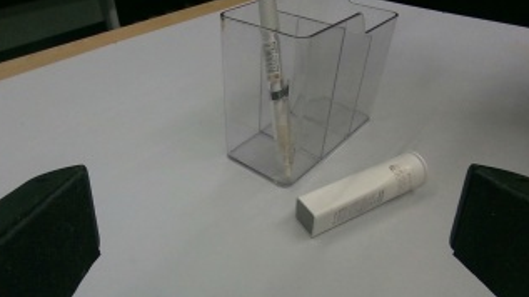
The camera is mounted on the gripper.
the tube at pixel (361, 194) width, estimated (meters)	0.025
